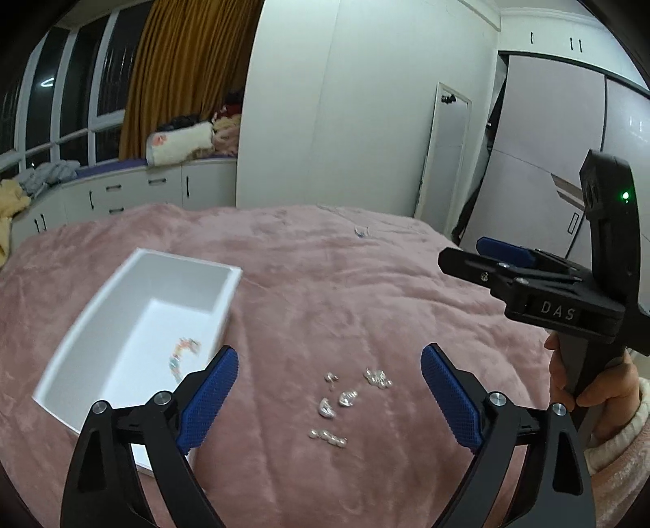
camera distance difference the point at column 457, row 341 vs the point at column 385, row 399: 10.3cm
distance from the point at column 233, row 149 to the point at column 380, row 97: 96.1cm
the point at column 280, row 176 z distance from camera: 123.7cm
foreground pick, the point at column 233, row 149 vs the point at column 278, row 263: the point at column 278, row 263
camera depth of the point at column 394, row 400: 32.9cm
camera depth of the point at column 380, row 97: 114.3cm
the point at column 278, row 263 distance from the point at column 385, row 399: 36.3cm
